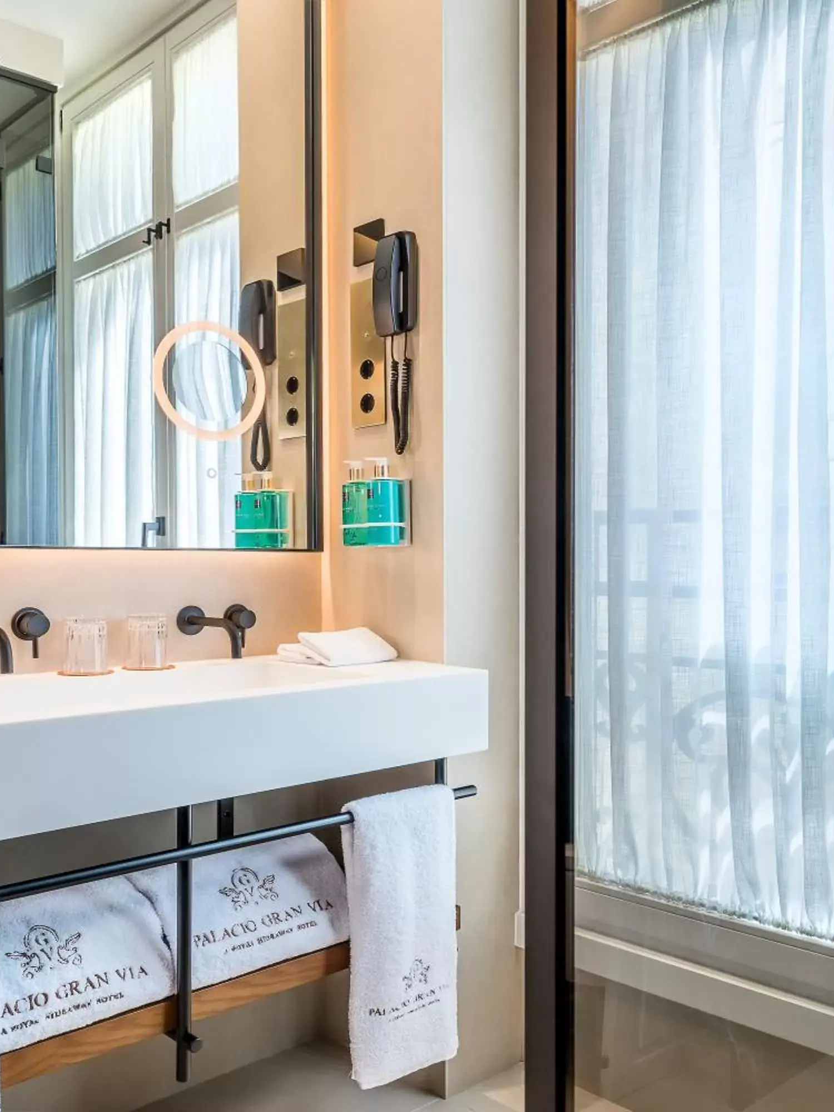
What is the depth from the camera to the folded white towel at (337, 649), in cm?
189.6
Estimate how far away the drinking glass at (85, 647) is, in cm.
172.0
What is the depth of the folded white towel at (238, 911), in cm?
160.5
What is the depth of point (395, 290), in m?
1.957
